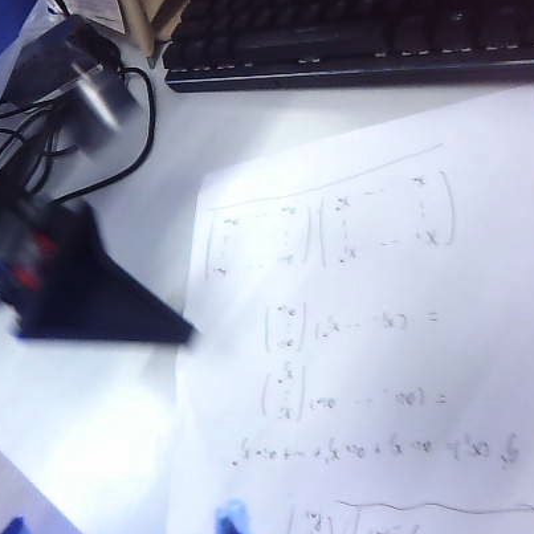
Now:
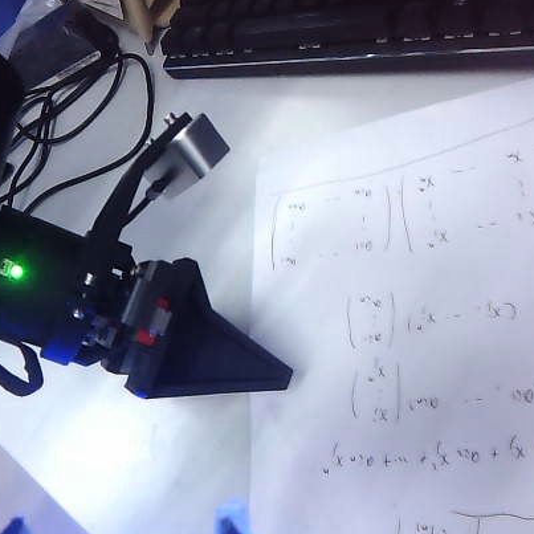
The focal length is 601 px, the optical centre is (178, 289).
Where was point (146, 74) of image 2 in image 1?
[148, 88]
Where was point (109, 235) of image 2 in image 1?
moved
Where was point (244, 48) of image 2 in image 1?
[244, 62]
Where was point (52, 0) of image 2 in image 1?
[54, 15]
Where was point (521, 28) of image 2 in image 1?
[518, 42]
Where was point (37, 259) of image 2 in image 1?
moved
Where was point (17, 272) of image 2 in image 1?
moved
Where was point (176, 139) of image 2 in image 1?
moved
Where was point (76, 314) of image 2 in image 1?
moved
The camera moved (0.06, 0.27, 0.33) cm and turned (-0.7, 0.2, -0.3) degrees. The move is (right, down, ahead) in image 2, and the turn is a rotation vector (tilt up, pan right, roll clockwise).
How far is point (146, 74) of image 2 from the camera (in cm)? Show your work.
In image 1: (148, 88)
Lens distortion: small
Corrected for the turn = (148, 88) rotated by (0.7, -0.2, 0.3) degrees = (147, 80)
Shift in y = 80 - 74 = 6 px, too small to triangulate
Depth by eye ≈ 50.9 cm
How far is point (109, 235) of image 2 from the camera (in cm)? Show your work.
In image 1: it moved, so can't triangulate
Depth by eye ≈ 26.3 cm
